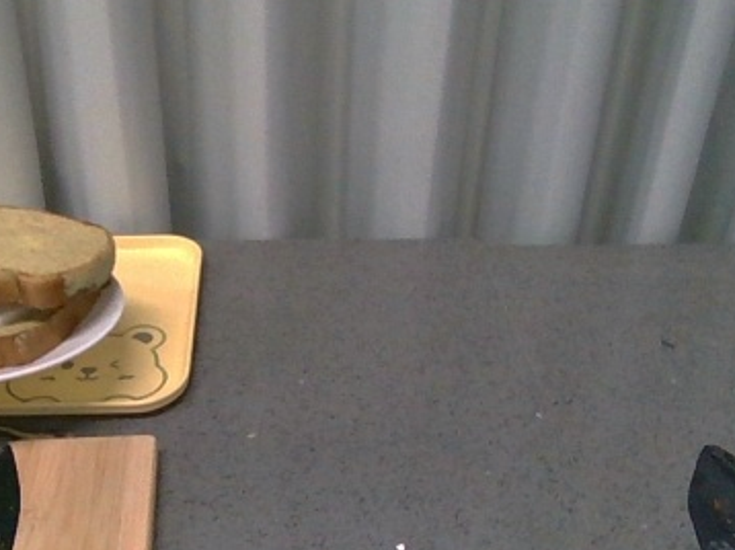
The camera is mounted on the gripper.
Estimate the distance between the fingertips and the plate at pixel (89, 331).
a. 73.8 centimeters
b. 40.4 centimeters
b
